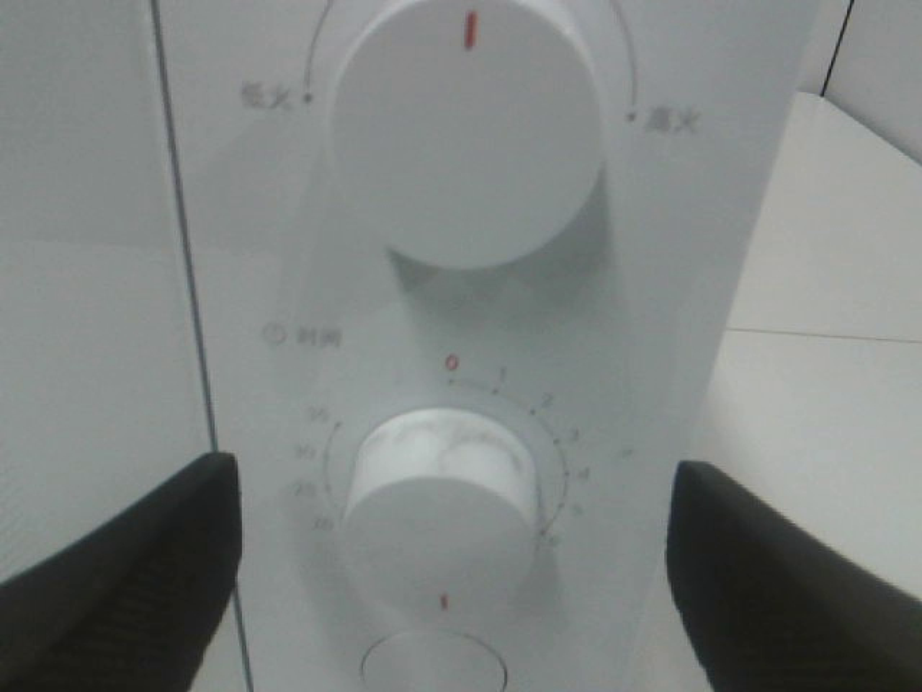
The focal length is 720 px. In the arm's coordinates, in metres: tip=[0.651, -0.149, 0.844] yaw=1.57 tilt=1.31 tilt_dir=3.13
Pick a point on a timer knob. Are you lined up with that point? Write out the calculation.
Timer knob: pixel (440, 499)
Going straight down, the gripper lands at: (461, 521)
Error right in the picture ≈ -0.004 m
Error up in the picture ≈ 0.003 m
Picture right, in the arm's axes = (cos(yaw), sin(yaw)) = (cos(1.57), sin(1.57)) = (0.001, 1.000)
Picture up, in the arm's axes = (-sin(yaw), cos(yaw)) = (-1.000, 0.001)
Move = error right × picture right + error up × picture up = -0.004 × (0.001, 1.000) + 0.003 × (-1.000, 0.001) = (-0.003, -0.004) m
Target = tip + move = (0.651, -0.149) + (-0.003, -0.004) = (0.648, -0.153) m
Length of the move = √((-0.003)² + (-0.004)²) = 0.005 m
Lined up (within 0.02 m)? 0.005 < 0.02, so yes
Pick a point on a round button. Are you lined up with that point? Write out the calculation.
Round button: pixel (431, 666)
Going straight down, the gripper lands at: (461, 521)
Error right in the picture ≈ -0.001 m
Error up in the picture ≈ 0.013 m, after correcting for the viewing angle (in raw pixels, the point is below the landing spot)
Picture right, in the arm's axes = (cos(yaw), sin(yaw)) = (cos(1.57), sin(1.57)) = (0.001, 1.000)
Picture up, in the arm's axes = (-sin(yaw), cos(yaw)) = (-1.000, 0.001)
Move = error right × picture right + error up × picture up = -0.001 × (0.001, 1.000) + 0.013 × (-1.000, 0.001) = (-0.013, -0.001) m
Target = tip + move = (0.651, -0.149) + (-0.013, -0.001) = (0.638, -0.150) m
Length of the move = √((-0.013)² + (-0.001)²) = 0.013 m
Lined up (within 0.02 m)? 0.013 < 0.02, so yes
